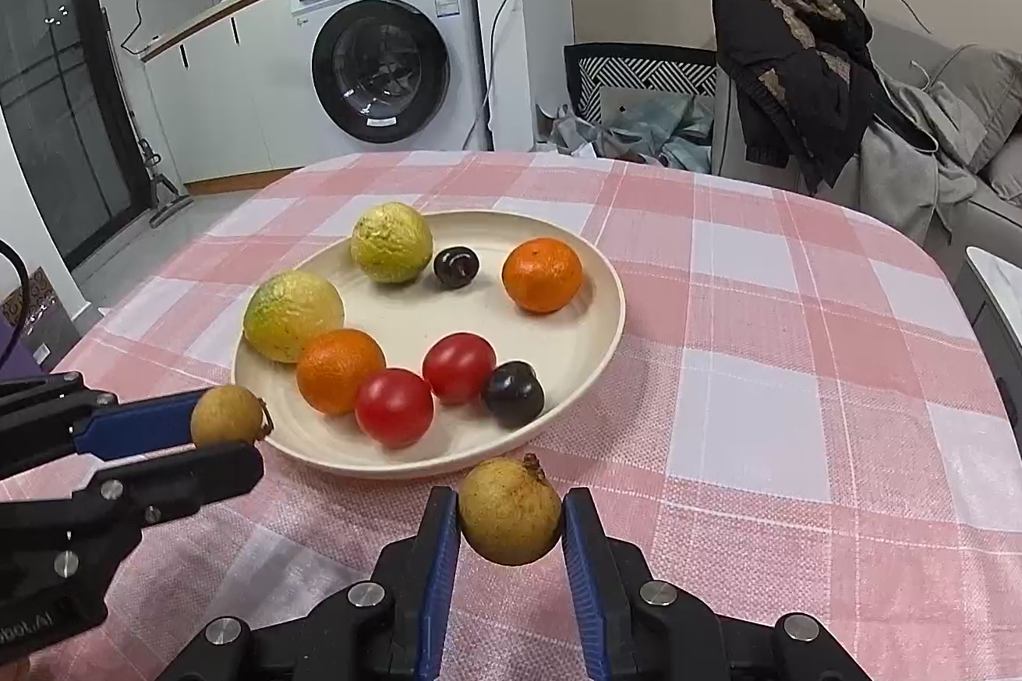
Which is further off, the plate or the washing machine?
=> the washing machine
Where along the depth axis is the red tomato at pixel x=457, y=364, counting from the camera?
=> It's 192mm away.
To pick up the red tomato at pixel x=457, y=364, how wide is it across?
=> About 27mm.
